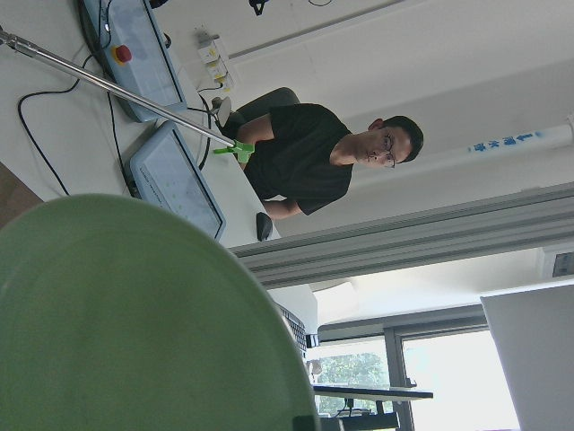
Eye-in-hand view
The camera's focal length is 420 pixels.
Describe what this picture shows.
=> A sideways view of a room shows a person in a black T-shirt and glasses seated at a white table with tablet-like devices and cables, with a big green rounded object close to the camera.
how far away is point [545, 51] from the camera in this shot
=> About 226.4 centimetres.
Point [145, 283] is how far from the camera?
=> Point [145, 283] sits about 20.0 centimetres away.
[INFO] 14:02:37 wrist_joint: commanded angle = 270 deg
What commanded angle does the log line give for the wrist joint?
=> The commanded angle is 270 degrees.
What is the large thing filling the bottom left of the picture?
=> It is a smooth, rounded green object very close to the camera.
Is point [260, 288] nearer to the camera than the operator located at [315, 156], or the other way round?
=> Pretty sure it's point [260, 288].
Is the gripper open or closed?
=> Can't tell from this view.
